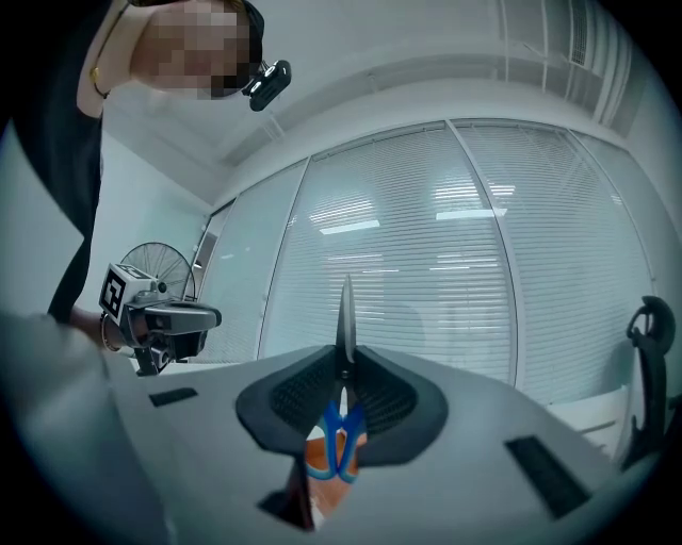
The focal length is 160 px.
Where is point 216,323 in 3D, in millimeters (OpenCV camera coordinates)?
(-169, 75, 173)

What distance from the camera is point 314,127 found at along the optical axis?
1405 mm

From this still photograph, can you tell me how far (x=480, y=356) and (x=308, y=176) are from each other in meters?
1.378

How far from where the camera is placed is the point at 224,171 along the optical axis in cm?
211.7

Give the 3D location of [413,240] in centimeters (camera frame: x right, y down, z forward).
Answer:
(28.3, -10.9, 61.7)

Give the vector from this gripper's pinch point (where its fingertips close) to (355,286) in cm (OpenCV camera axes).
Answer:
(5.3, 3.1, 55.2)

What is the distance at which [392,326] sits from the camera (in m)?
0.548

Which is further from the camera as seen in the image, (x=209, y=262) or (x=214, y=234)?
(x=214, y=234)

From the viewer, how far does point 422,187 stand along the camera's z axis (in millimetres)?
676

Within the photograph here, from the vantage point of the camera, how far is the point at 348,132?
1.067 metres

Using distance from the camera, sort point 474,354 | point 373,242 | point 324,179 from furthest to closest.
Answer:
point 324,179, point 373,242, point 474,354

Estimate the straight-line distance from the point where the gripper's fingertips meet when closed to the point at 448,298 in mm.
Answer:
539

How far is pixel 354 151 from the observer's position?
99.2cm

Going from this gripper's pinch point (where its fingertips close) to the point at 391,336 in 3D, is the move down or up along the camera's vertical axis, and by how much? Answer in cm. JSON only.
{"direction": "down", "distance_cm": 20.0}

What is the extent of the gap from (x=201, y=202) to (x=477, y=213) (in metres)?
3.004

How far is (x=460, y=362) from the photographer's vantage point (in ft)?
1.342

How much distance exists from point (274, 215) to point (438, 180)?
3.389 ft

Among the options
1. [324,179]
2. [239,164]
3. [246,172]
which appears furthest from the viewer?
[239,164]

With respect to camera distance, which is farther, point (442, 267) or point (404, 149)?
point (404, 149)

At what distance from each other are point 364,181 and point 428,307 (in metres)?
0.727

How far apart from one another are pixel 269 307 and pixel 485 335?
95.2cm

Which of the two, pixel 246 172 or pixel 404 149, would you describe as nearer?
pixel 404 149

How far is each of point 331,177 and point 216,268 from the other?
1195 mm

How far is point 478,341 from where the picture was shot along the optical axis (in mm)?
404

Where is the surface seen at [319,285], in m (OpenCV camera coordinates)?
(-0.116, 0.088, 0.729)

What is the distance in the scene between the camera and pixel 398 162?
79.4 cm

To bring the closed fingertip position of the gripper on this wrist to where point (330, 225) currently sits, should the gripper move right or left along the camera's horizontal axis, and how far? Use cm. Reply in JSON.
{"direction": "left", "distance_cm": 6.4}
